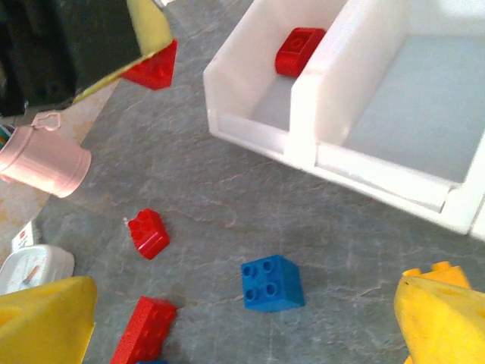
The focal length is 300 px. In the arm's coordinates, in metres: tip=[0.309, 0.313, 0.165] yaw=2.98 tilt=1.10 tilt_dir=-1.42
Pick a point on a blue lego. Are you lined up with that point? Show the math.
Blue lego: at (271, 283)
Going straight down, the gripper lands at: (356, 329)
Error right in the image ≈ -0.041 m
Error up in the image ≈ 0.026 m
Image right, in the arm's axes = (cos(yaw), sin(yaw)) = (cos(2.98), sin(2.98)) = (-0.987, 0.161)
Image up, in the arm's axes = (-sin(yaw), cos(yaw)) = (-0.161, -0.987)
Move = error right × image right + error up × image up = -0.041 × (-0.987, 0.161) + 0.026 × (-0.161, -0.987) = (0.036, -0.032) m
New position = tip + move = (0.309, 0.313) + (0.036, -0.032) = (0.345, 0.281) m
Distance to move = √(0.036² + (-0.032)²) = 0.048 m
Lined up (within 0.02 m)? 0.048 ≥ 0.02, so no
